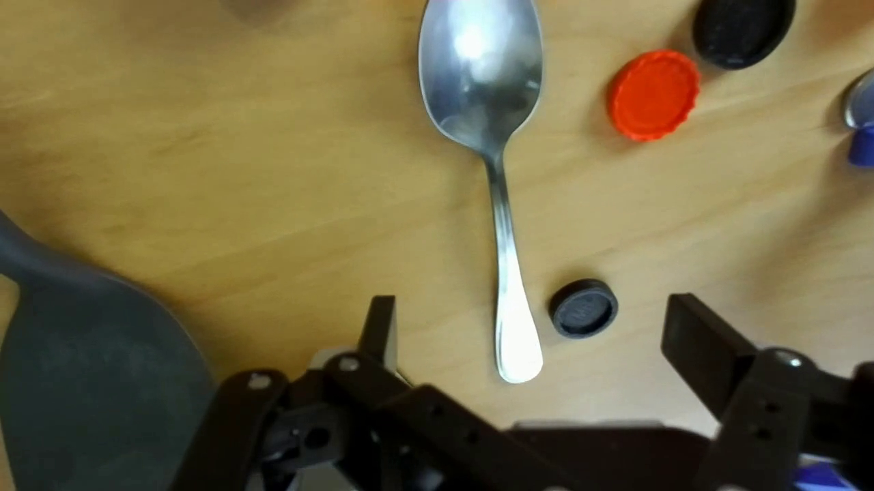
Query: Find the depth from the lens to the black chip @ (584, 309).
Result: 23 cm
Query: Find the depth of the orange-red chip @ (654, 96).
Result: 18 cm
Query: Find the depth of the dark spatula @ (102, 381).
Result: 20 cm
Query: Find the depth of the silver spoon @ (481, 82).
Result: 17 cm
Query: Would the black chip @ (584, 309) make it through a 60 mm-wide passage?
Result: Yes
